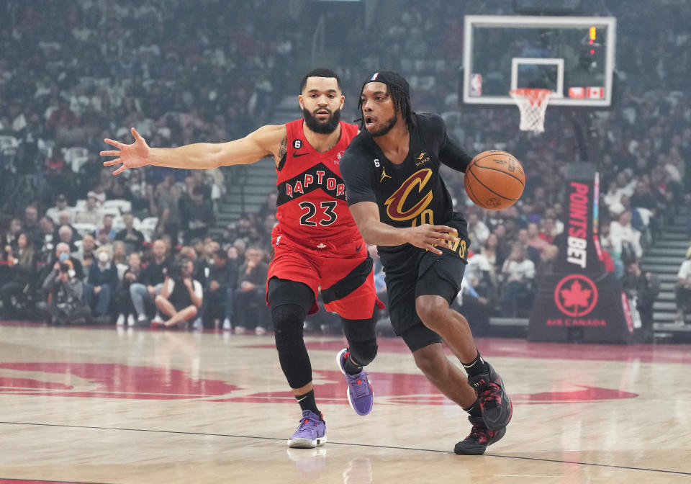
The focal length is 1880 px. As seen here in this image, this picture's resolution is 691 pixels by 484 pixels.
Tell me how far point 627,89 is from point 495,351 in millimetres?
15295

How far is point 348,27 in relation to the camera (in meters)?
41.6

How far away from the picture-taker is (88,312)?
29.3m

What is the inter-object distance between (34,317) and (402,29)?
13.8m

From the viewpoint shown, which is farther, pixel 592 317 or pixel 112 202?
pixel 112 202

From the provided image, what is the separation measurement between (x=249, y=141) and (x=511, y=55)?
15078 mm

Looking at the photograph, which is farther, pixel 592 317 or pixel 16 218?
pixel 16 218

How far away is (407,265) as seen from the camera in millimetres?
9672

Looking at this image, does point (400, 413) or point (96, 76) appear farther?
point (96, 76)

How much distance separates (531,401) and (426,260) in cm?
435

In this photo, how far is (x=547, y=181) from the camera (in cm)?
3375

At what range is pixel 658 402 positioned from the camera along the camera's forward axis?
13719 mm

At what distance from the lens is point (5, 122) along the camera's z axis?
123 feet

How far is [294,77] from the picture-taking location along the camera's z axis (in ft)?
136

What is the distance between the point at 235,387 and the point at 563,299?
1253cm

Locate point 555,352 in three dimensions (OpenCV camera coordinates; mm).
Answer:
(2619, 1379, 23422)

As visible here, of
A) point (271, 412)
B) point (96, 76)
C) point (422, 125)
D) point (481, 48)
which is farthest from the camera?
point (96, 76)

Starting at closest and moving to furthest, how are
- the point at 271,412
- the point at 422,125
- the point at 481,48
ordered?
the point at 422,125
the point at 271,412
the point at 481,48

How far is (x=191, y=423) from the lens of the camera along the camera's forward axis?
35.3 feet

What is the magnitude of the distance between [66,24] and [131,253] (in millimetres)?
10685

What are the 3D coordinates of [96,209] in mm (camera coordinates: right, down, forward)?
(-4345, -560, 32781)

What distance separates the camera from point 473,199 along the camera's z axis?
9.70 metres

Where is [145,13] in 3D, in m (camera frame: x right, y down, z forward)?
(-4.35, -4.96, 40.69)
